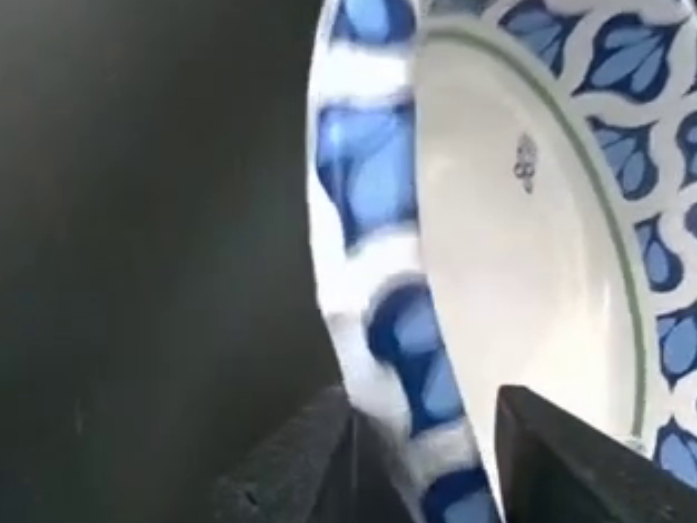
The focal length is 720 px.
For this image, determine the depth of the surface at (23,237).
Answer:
Looks like 33.0 centimetres.
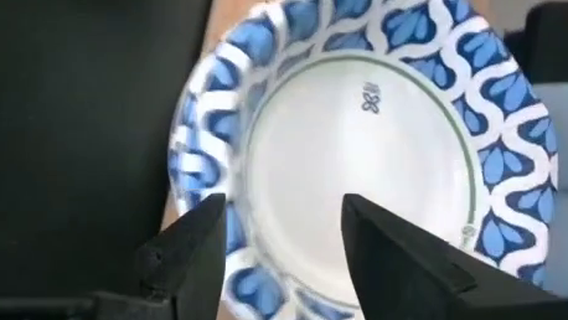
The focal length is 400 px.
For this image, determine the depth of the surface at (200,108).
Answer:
Looks like 16.0 centimetres.
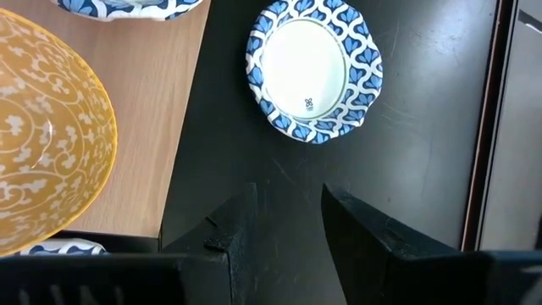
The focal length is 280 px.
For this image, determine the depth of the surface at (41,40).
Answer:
Looks like 13.5 centimetres.
